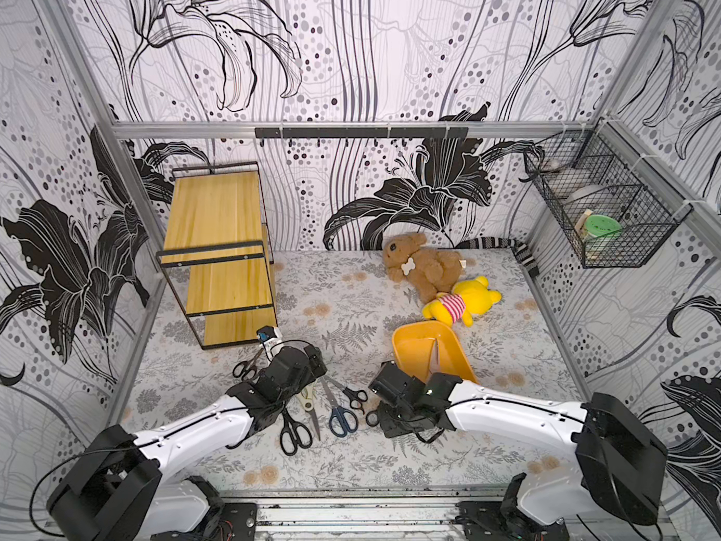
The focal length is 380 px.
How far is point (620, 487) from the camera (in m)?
0.418
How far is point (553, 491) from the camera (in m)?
0.557
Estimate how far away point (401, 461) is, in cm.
83.3
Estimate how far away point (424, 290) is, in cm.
110.2
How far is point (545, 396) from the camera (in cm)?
92.3
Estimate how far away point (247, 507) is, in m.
0.774
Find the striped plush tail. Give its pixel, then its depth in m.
(476, 242), 1.238 m
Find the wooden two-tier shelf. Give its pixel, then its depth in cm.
(220, 271), 95.7 cm
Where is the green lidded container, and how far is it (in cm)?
(597, 230), 79.8 cm
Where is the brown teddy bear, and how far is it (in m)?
(432, 273), 1.034 m
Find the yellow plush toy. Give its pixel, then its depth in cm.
(465, 300), 102.5 cm
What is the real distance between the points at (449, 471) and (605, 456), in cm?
44.8
